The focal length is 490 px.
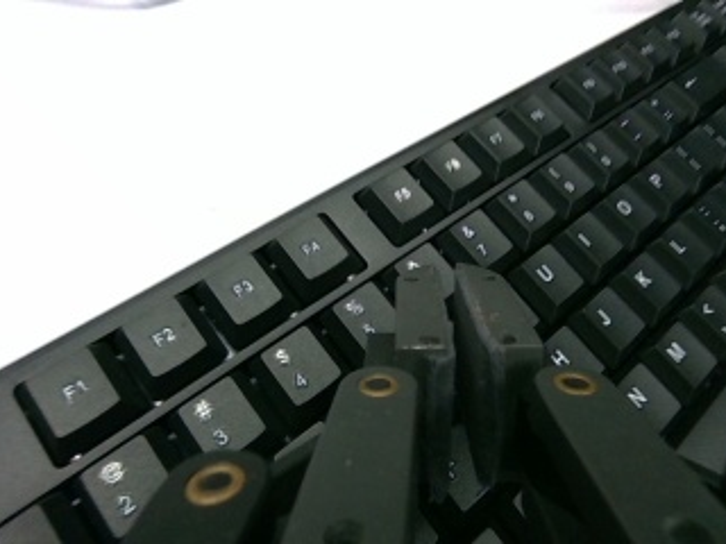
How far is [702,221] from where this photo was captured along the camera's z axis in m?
0.140

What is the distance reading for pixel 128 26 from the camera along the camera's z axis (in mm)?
175

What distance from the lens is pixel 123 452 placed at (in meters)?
0.095

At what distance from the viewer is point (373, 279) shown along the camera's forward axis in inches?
4.78

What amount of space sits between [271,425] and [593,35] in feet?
0.696

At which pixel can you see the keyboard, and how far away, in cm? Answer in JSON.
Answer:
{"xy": [652, 205], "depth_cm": 13.8}

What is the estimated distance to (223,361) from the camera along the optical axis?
0.355ft

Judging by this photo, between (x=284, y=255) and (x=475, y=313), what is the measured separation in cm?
5.2

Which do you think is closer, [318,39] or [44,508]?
[44,508]

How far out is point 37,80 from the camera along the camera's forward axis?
0.159 meters

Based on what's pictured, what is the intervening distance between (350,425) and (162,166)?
117 millimetres

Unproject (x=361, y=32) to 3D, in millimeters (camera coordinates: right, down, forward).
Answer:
(0, -92, 189)

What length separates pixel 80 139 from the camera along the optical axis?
0.151 metres

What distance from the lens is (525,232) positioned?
0.128 metres

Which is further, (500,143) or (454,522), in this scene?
(500,143)

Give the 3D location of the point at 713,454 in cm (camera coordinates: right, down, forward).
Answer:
(8.3, 4.3, 10.8)

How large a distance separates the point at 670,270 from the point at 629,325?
24 millimetres
